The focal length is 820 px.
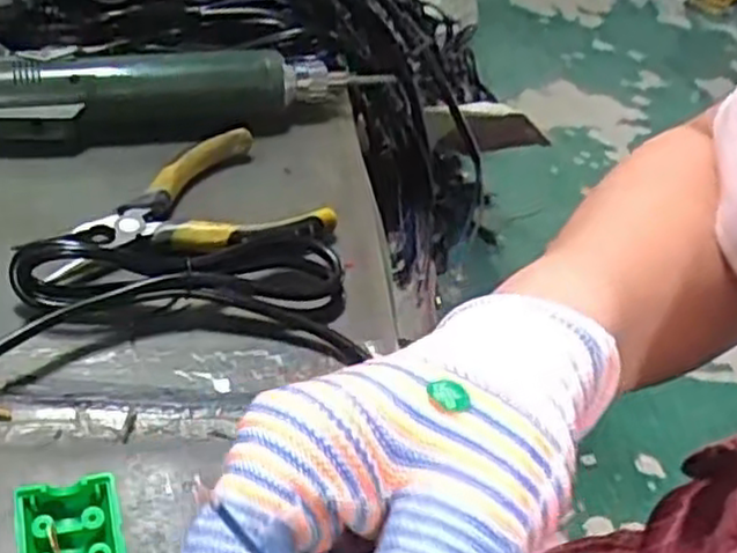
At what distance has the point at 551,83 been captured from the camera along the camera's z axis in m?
2.26

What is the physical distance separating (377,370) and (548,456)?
1.63 inches

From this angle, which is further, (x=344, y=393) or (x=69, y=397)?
(x=69, y=397)

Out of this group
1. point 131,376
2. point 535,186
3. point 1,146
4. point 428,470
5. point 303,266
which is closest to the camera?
point 428,470

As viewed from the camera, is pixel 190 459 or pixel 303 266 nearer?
pixel 190 459

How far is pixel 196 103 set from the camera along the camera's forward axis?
47.8 centimetres

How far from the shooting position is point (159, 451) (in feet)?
1.04

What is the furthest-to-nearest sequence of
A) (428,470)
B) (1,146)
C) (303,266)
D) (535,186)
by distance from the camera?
(535,186) → (1,146) → (303,266) → (428,470)

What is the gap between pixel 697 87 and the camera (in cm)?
229.7

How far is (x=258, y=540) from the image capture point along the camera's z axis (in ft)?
0.54

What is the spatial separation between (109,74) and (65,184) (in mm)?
69

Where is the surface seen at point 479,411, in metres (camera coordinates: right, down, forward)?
(0.023, 0.030, 0.189)

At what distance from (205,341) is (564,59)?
2.16 meters

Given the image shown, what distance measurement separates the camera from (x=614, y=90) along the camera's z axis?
2266mm

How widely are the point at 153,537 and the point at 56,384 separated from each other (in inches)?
3.33

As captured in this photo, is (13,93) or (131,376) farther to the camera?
(13,93)

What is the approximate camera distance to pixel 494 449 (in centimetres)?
18.4

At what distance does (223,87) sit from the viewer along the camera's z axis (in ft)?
1.58

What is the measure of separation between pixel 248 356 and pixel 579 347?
0.585ft

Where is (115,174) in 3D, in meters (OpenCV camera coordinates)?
(-0.147, -0.060, 0.460)

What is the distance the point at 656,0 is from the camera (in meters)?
2.64

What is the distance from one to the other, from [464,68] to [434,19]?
0.19 meters

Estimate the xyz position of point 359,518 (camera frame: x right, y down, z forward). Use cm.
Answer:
(-0.3, 5.3, 17.9)
